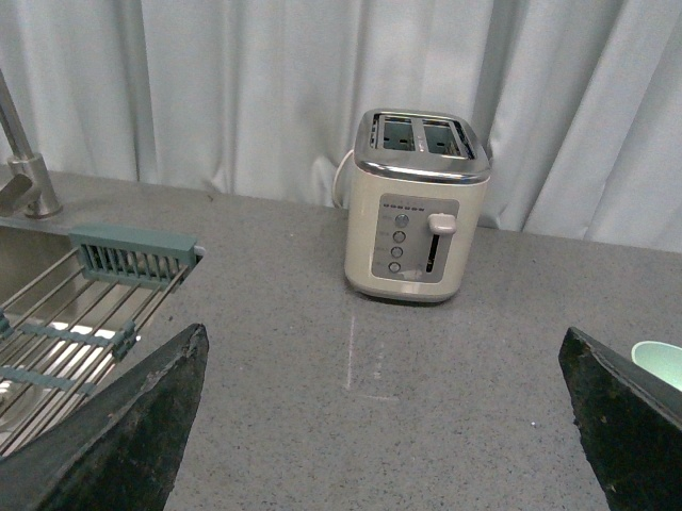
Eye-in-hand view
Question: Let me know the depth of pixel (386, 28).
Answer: 60.4 cm

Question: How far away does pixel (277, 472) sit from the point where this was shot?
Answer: 35.1 cm

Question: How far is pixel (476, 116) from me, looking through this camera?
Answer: 64.8 cm

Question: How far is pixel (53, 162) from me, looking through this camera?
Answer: 82.4 cm

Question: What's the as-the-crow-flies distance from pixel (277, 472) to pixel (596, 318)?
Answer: 43.7 cm

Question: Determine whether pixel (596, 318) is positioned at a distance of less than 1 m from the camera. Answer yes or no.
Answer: Yes

